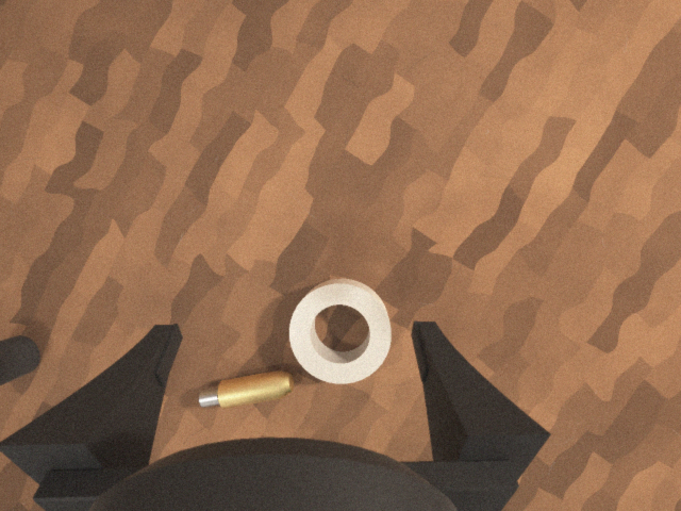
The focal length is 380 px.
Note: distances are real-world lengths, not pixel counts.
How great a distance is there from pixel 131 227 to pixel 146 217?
1.1 centimetres

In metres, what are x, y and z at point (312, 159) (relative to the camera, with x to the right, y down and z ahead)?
(-0.016, -0.054, 0.212)

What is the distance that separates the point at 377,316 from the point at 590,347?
12.2 cm

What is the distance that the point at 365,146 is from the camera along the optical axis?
0.686 feet

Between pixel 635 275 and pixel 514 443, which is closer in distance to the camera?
pixel 514 443

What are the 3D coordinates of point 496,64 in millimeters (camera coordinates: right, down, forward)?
(84, -102, 201)

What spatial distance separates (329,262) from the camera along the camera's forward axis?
0.22 metres

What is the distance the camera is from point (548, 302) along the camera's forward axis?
0.687 ft

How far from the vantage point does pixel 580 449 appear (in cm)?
21.5

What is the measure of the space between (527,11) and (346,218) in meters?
0.14

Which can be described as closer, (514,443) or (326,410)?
(514,443)

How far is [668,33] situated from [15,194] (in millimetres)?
374

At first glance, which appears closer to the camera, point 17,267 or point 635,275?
point 635,275

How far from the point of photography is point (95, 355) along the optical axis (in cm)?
22.9

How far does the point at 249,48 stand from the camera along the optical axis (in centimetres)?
20.9

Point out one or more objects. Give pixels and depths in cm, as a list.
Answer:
- plug (247,390): 20.9 cm

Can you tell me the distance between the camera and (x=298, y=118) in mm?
210

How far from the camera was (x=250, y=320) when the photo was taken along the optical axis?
221 mm
